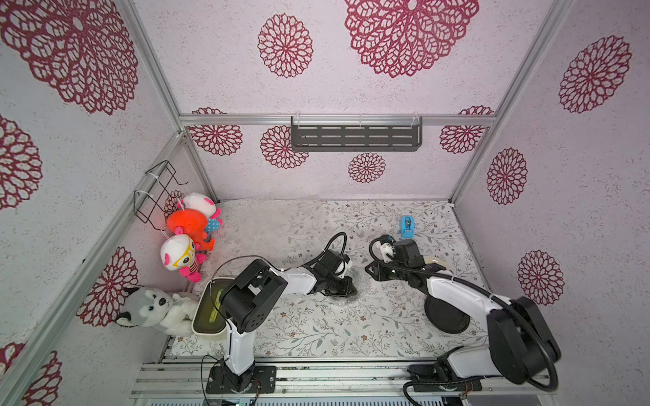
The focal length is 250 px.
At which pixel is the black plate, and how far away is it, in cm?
(443, 322), 84.2 cm
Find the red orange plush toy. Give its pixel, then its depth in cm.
(190, 222), 89.8 cm
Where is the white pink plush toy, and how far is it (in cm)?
(201, 202), 96.1 cm
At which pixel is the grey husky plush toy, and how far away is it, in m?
(173, 314), 0.772 m
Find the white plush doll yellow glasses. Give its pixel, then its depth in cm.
(177, 252), 81.4 cm
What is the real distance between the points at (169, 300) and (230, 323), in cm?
33.2
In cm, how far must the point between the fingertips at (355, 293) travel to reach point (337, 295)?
10.5
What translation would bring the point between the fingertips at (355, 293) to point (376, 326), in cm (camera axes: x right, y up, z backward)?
6.4, -9.7, 6.0
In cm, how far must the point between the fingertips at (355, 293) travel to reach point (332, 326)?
14.2
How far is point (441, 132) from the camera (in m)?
1.014
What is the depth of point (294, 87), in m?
0.873
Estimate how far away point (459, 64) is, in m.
0.823
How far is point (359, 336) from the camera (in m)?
0.838
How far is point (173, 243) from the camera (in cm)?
82.7
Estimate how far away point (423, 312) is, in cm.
88.5
